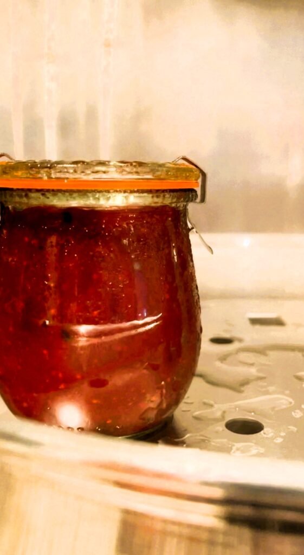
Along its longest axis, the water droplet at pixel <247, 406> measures 3cm.
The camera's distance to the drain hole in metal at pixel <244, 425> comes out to 23cm.
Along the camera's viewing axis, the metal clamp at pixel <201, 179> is 24cm out.
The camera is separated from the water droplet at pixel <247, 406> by 24cm.
